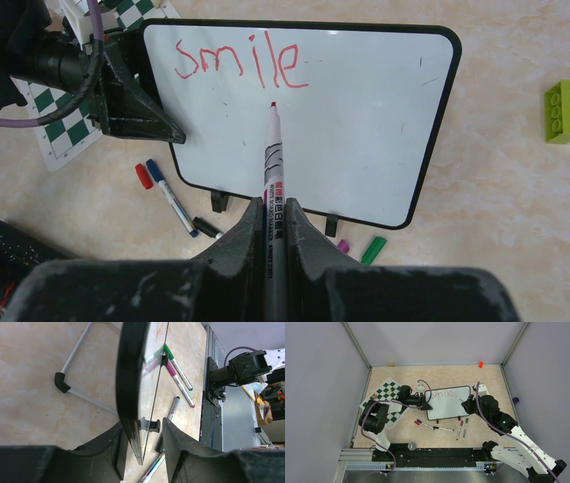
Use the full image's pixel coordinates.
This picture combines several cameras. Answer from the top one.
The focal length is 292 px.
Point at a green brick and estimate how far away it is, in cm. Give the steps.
Pixel: (556, 110)
Opposite edges: (556, 84), (556, 144)
Span in pixels = 144 - 84 = 60 px
Actual span ≈ 6.9 cm
Distance = focal length · actual span / span in pixels = 292 · 6.9 / 60 = 33.6 cm
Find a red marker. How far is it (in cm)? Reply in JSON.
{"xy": [274, 154], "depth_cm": 15.0}
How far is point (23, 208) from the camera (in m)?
0.484
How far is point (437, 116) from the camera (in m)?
0.245
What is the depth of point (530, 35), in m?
0.367
